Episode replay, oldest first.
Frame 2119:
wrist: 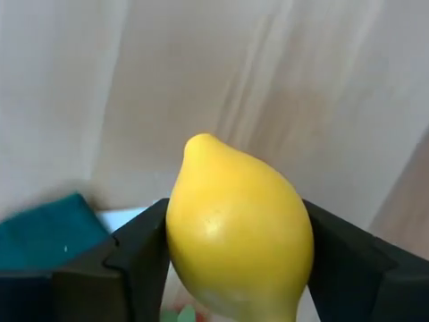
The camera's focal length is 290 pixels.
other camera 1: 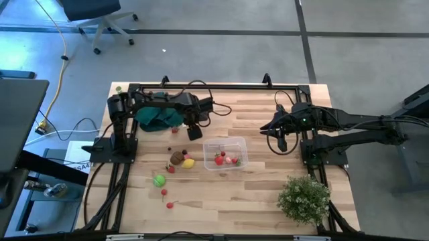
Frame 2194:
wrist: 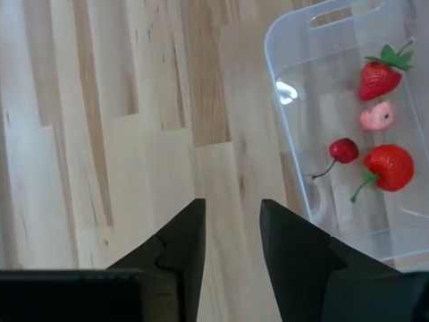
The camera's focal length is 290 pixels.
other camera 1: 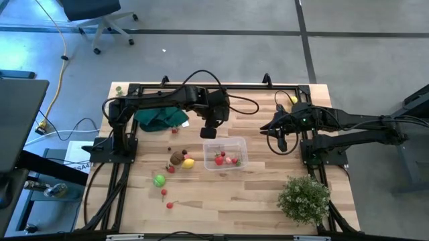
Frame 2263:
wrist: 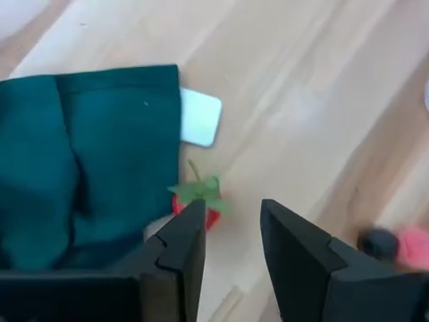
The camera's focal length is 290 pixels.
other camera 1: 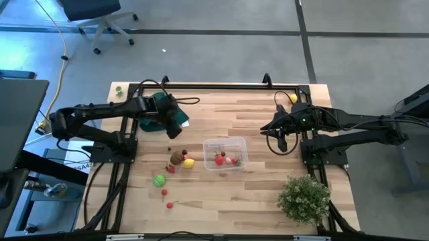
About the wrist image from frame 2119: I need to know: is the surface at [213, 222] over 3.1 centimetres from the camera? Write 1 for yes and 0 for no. 1
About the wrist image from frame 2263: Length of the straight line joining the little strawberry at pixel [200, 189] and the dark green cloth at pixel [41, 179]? 10.2 centimetres
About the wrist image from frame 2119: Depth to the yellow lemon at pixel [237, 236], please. 7.5 centimetres
